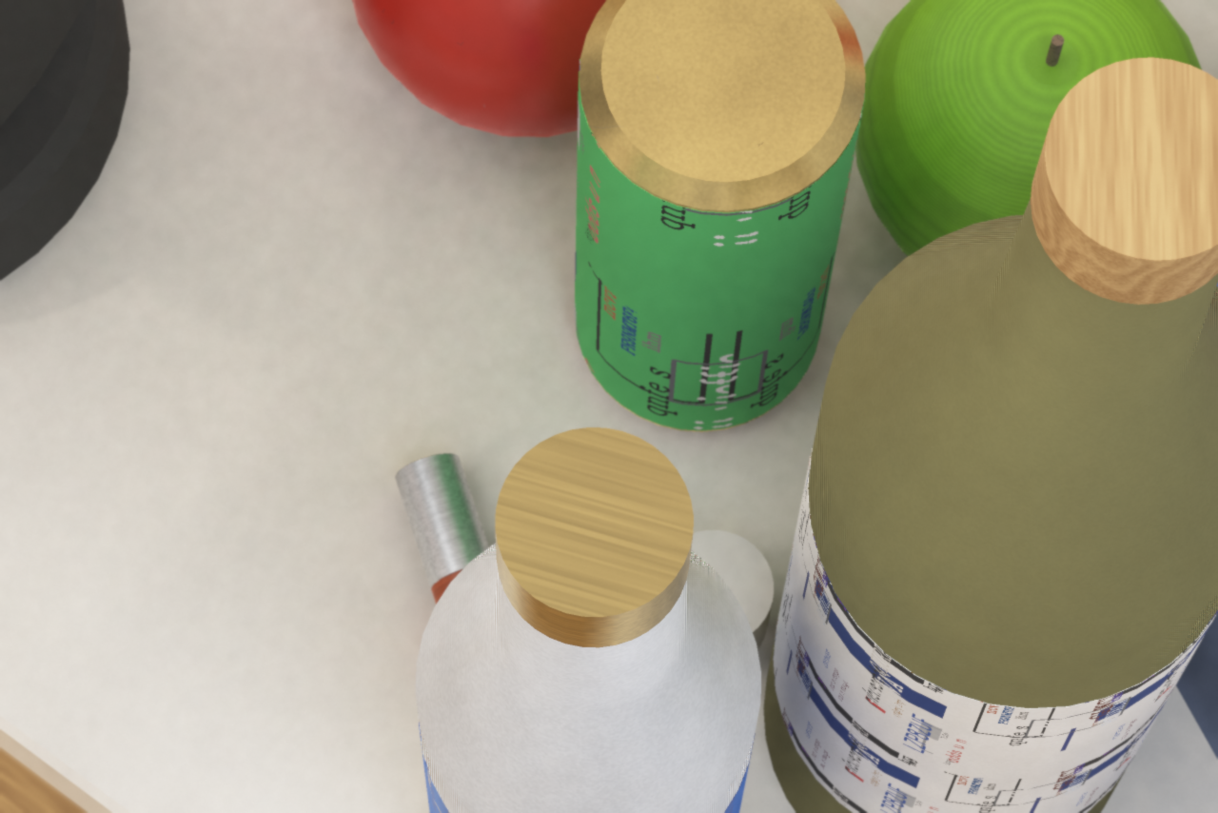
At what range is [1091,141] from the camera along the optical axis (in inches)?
21.25

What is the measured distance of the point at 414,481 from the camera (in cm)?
82.5

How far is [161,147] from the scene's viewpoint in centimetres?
86.3

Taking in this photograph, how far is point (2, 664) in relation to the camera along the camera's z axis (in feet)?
2.704

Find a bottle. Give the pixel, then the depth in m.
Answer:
[588, 648], 0.608 m

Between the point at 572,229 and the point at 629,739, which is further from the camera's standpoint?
the point at 572,229

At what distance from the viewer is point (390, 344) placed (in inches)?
33.41

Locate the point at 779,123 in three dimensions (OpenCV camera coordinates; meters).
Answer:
(0.031, -0.052, 0.721)

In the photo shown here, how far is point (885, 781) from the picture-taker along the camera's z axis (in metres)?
0.741

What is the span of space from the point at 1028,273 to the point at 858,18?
0.316 metres

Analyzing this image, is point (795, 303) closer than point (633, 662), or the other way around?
point (633, 662)

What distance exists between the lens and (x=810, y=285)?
2.561ft

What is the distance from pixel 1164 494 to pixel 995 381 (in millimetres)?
35

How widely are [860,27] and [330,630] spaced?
0.180 metres

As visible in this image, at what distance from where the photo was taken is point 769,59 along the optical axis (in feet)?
2.380

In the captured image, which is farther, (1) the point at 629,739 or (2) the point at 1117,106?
(1) the point at 629,739

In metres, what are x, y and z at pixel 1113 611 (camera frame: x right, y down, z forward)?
(0.081, 0.033, 0.629)
